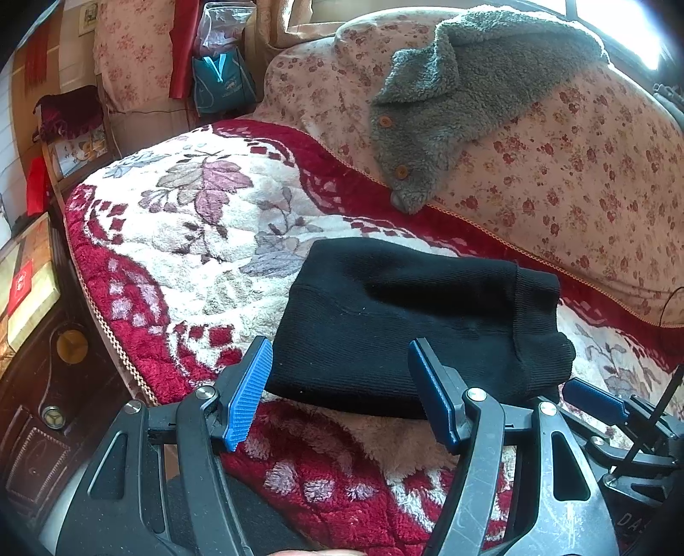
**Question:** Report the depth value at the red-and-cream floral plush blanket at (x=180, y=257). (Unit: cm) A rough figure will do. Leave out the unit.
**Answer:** 29

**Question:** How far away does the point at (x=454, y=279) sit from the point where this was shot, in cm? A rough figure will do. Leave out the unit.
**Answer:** 20

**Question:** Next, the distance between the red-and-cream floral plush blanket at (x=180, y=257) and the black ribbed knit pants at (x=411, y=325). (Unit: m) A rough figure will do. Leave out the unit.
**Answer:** 0.28

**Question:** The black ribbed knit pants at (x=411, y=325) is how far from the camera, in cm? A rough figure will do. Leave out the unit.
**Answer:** 19

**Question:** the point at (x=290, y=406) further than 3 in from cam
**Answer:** yes

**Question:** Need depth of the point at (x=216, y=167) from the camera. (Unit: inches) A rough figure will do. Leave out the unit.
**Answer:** 14

